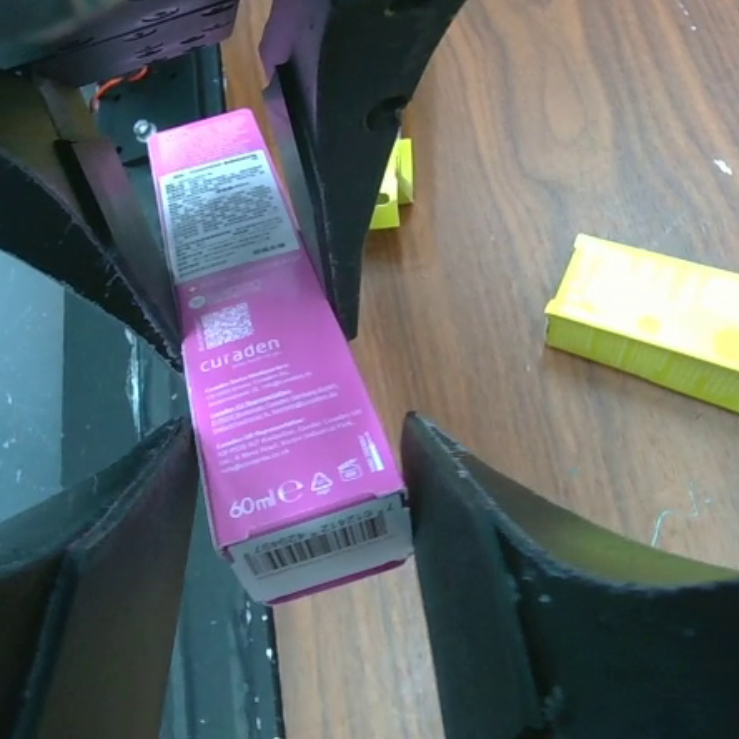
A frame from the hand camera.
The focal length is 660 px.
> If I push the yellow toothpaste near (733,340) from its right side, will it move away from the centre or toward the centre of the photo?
toward the centre
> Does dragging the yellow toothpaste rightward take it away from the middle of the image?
yes
